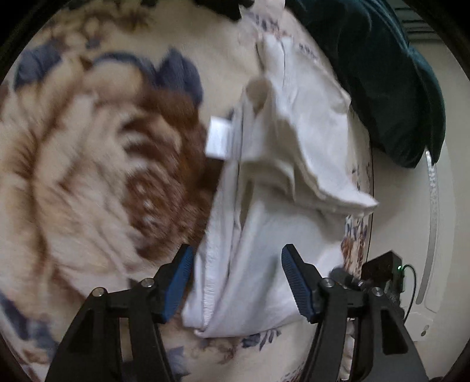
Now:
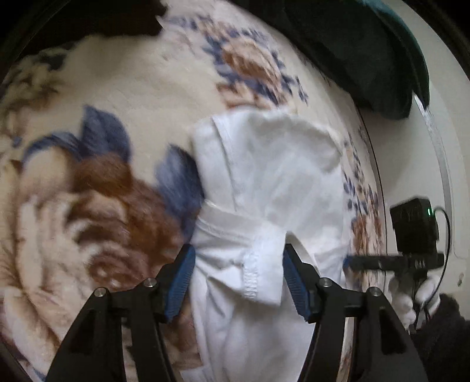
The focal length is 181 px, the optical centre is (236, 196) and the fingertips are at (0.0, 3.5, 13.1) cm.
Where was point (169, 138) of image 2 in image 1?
[233, 104]
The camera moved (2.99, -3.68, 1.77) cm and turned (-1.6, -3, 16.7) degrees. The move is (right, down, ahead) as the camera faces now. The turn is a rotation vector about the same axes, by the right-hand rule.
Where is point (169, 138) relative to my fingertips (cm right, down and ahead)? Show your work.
Match in image 1: (233, 104)
Lens distortion: small
Corrected for the turn = (233, 104) rotated by (1.6, 3, -16.7) degrees = (215, 101)
Disparity in x = 215 - 169 = 46 px
Pixels from centre = 215 - 236 = -21 px
Depth = (focal length · move right - pixels from centre · move ahead) / disparity = (181 · 2.99 - (-21) · 1.77) / 46 = (541.19 - (-37.17)) / 46 = 578.36 / 46 = 12.6 cm
Right of the camera ≈ -5.1 cm
Down from the camera ≈ -4.4 cm
From the fingertips = (right, down, depth) - fingertips = (-5.1, -4.4, 12.6) - (0.0, 3.5, 13.1) = (-5.1, -7.9, -0.5) cm
Would closing now pinch that exact spot? no
